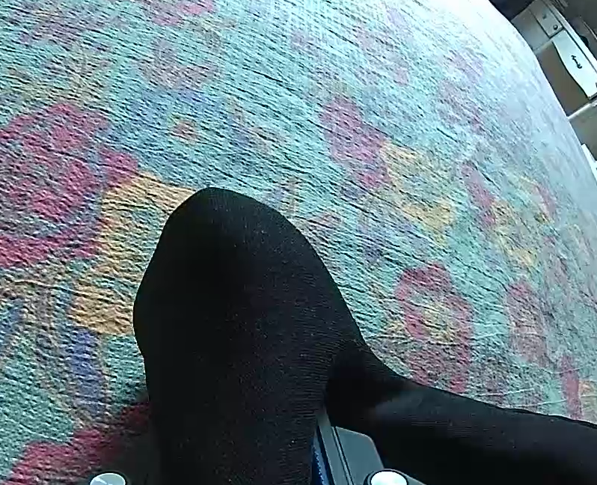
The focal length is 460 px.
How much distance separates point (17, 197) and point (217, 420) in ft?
0.337

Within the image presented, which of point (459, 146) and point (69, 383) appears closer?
point (69, 383)

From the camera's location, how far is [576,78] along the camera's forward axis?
2022 mm

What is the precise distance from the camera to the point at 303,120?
0.256 m

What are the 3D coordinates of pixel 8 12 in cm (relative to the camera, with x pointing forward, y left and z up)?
(16.0, 12.8, 10.9)

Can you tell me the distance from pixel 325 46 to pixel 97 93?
0.202 m

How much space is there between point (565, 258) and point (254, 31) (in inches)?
16.88

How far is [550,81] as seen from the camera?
222.2 cm

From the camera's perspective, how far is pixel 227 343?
9.4 cm

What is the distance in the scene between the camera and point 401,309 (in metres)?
0.228

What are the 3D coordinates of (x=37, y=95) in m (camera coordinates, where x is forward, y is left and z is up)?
(0.152, 0.100, 0.060)

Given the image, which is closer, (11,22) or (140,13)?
(11,22)

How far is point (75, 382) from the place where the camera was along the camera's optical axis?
11.8 cm

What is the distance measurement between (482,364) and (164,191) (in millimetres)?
205

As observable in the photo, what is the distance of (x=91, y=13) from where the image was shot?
19.1 cm

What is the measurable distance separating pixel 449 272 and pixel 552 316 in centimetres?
17.5

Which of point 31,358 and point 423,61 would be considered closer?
point 31,358

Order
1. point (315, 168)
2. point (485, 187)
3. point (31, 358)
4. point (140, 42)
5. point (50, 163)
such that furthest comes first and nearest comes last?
point (485, 187)
point (315, 168)
point (140, 42)
point (50, 163)
point (31, 358)

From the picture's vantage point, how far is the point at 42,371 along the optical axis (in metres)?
0.113

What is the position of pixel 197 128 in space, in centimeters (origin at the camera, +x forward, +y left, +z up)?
(20.0, 4.4, 5.2)

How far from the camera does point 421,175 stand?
31.8cm

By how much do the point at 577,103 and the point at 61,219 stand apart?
8.334 ft

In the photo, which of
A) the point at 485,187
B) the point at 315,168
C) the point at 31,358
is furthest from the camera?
the point at 485,187
